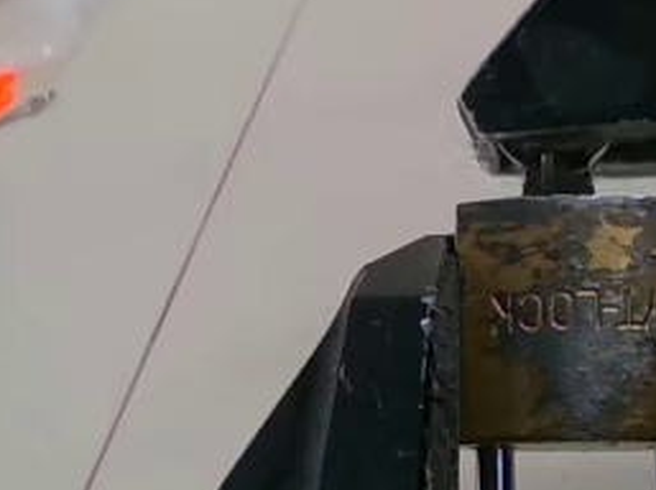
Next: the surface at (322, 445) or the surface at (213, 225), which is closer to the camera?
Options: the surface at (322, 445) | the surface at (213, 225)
the surface at (322, 445)
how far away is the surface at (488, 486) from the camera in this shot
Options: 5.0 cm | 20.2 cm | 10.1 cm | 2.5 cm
10.1 cm
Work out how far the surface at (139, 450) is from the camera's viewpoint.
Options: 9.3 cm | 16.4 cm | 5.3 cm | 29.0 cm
29.0 cm
